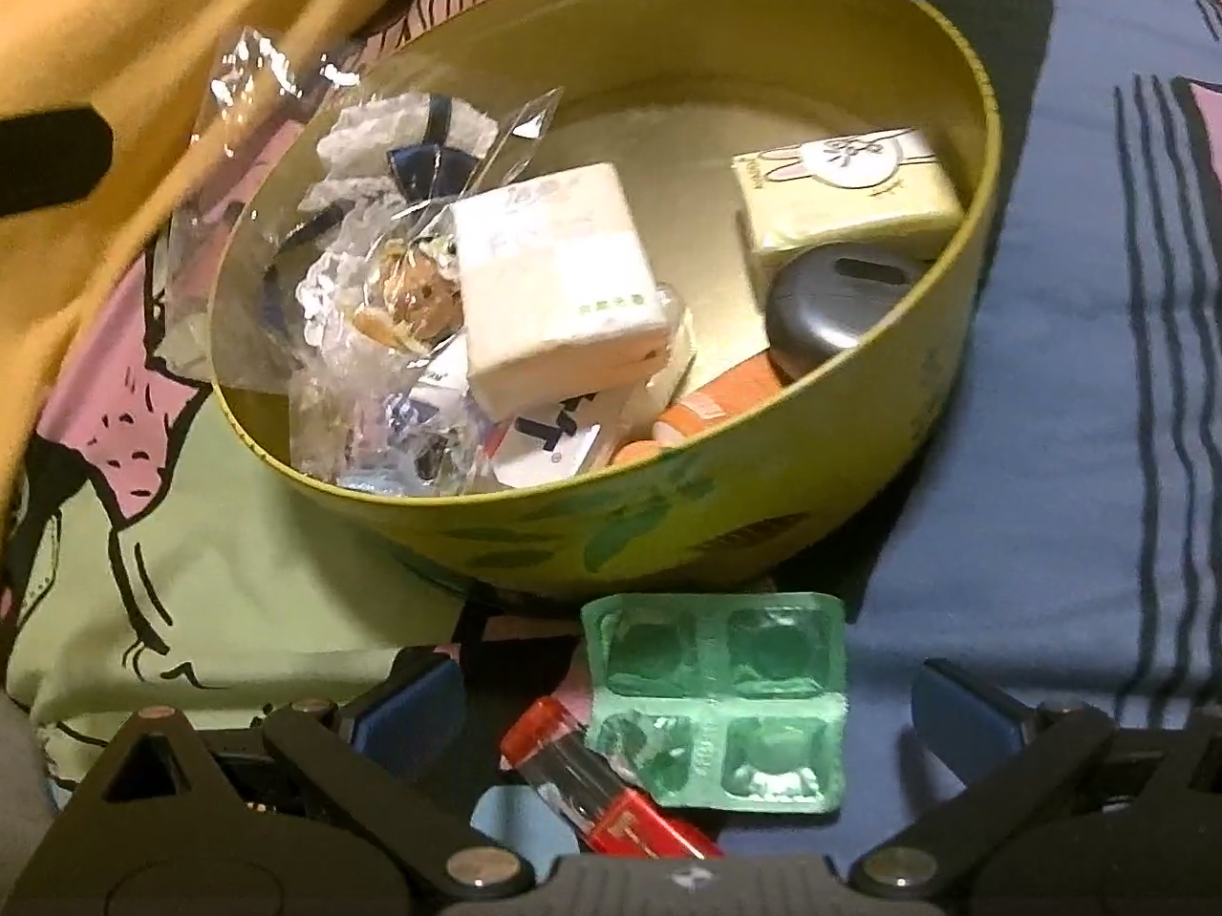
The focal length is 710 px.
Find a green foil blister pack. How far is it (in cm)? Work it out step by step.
Pixel: (715, 698)
Edge pixels: (592, 704), (845, 703)
Size in pixels = sqrt((845 - 592)^2 + (704 - 703)^2) = 253 px
True size: about 6.9 cm
Depth = focal length * true size / size in pixels = 710 * 6.9 / 253 = 19.4 cm
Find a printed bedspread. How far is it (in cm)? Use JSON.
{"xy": [1188, 482], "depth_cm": 17.7}
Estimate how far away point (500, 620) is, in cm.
22.0
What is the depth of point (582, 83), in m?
0.311
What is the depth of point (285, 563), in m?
0.241
